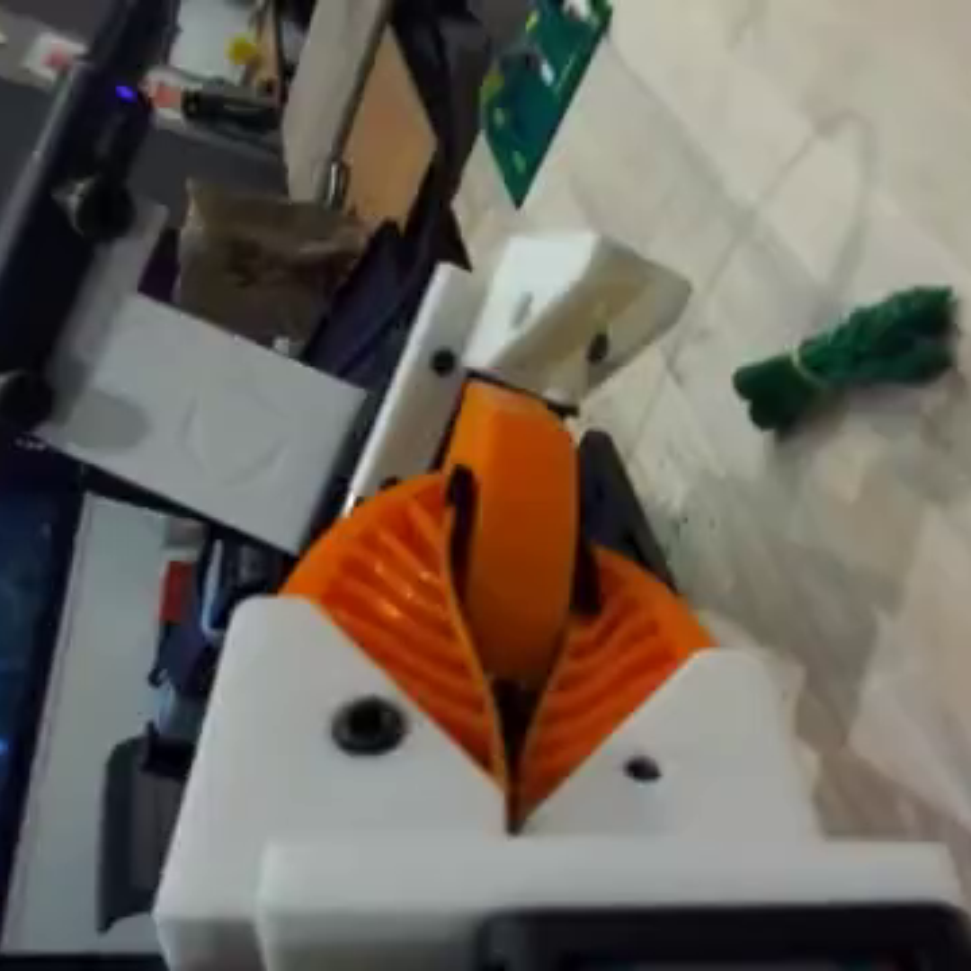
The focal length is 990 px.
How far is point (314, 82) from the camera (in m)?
2.557
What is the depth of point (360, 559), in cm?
17.1
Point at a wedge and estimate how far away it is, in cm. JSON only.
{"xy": [511, 551], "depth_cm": 17.6}
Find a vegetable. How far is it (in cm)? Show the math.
Pixel: (848, 354)
Endpoints: (739, 398), (956, 321)
Size in the image = sqrt((956 - 739)^2 + (398 - 321)^2) = 230 px
True size ≈ 8.9 cm
Distance = focal length * true size / size in the image = 990 * 8.9 / 230 = 38.3 cm
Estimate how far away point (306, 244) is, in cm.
146.9
